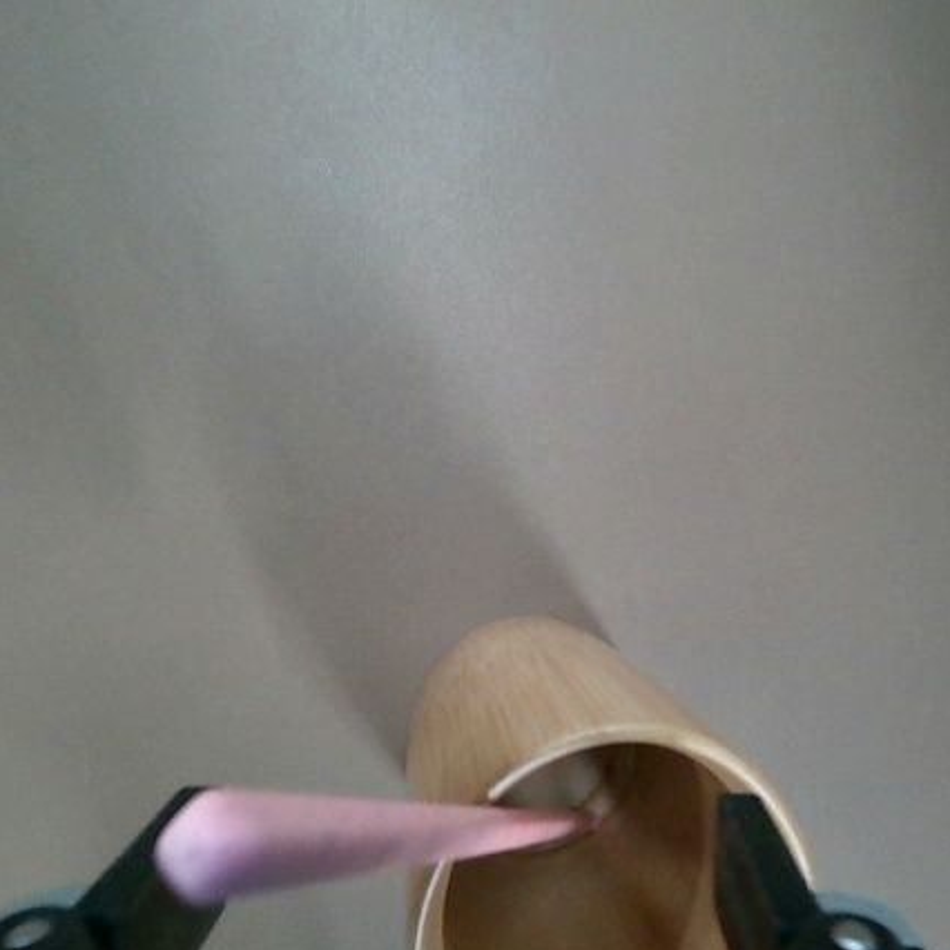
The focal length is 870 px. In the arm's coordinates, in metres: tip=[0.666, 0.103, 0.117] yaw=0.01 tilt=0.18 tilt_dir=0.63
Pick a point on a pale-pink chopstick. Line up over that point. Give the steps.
Pale-pink chopstick: pixel (241, 841)
Where the gripper would land: (479, 814)
Error right in the picture ≈ -0.034 m
Error up in the picture ≈ 0.018 m (measured in the arm's xy plane; from this camera angle, the point appears below the landing spot)
Picture right, in the arm's axes = (cos(yaw), sin(yaw)) = (cos(0.01), sin(0.01)) = (1.000, 0.010)
Picture up, in the arm's axes = (-sin(yaw), cos(yaw)) = (-0.010, 1.000)
Move = error right · picture right + error up · picture up = -0.034 · (1.000, 0.010) + 0.018 · (-0.010, 1.000) = (-0.034, 0.018) m
Target = tip + move = (0.666, 0.103) + (-0.034, 0.018) = (0.632, 0.121) m
Length of the move = √((-0.034)² + 0.018²) = 0.038 m
Lined up to begin with (within 0.02 m)? 0.038 ≥ 0.02, so no
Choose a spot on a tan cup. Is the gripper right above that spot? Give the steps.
Tan cup: pixel (587, 933)
Where the gripper would land: (479, 814)
Error right in the picture ≈ 0.032 m
Error up in the picture ≈ -0.057 m
Picture right, in the arm's axes = (cos(yaw), sin(yaw)) = (cos(0.01), sin(0.01)) = (1.000, 0.010)
Picture up, in the arm's axes = (-sin(yaw), cos(yaw)) = (-0.010, 1.000)
Move = error right · picture right + error up · picture up = 0.032 · (1.000, 0.010) + (-0.057) · (-0.010, 1.000) = (0.033, -0.057) m
Target = tip + move = (0.666, 0.103) + (0.033, -0.057) = (0.699, 0.046) m
Length of the move = √(0.033² + (-0.057)²) = 0.066 m
Lined up (within 0.02 m)? 0.066 ≥ 0.02, so no
